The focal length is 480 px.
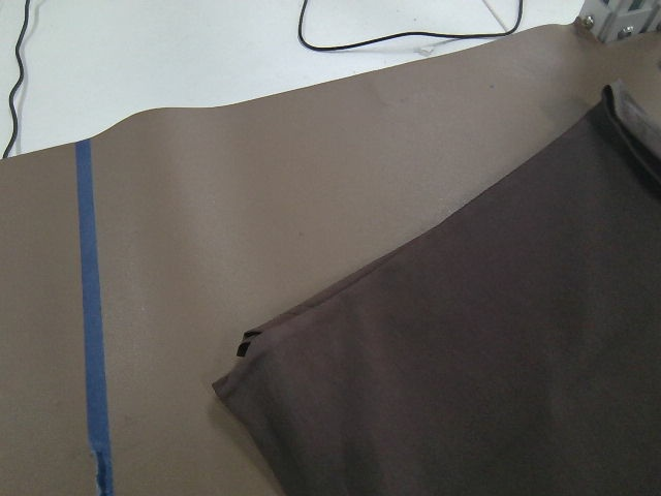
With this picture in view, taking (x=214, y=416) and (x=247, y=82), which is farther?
(x=247, y=82)

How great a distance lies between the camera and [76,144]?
0.32m

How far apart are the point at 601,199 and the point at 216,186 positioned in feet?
0.77

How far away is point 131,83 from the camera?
1.654 feet

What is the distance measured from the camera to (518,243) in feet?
0.90

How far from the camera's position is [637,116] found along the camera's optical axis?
12.47 inches

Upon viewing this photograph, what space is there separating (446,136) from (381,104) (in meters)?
0.05

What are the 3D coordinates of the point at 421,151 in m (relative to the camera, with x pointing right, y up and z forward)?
(0.059, 0.064, 0.310)

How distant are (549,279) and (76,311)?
0.852ft

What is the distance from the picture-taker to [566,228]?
10.94 inches

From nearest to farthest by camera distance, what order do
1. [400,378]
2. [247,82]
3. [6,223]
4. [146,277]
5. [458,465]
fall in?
[458,465], [400,378], [146,277], [6,223], [247,82]

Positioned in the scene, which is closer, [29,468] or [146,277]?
[29,468]

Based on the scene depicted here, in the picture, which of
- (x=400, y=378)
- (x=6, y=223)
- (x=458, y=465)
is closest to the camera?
(x=458, y=465)

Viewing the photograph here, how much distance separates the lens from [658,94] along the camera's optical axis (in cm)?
32.7

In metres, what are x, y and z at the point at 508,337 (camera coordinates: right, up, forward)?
(0.092, -0.045, 0.248)

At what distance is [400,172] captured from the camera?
30.3 cm

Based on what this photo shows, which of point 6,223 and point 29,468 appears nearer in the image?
point 29,468

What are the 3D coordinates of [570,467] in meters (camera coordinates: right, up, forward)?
(0.109, -0.098, 0.217)

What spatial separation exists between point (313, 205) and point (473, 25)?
36.7 cm

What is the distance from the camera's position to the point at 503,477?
0.22m

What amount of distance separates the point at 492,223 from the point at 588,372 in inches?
3.67

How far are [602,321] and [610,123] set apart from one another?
142mm

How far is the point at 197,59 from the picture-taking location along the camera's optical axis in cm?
51.9
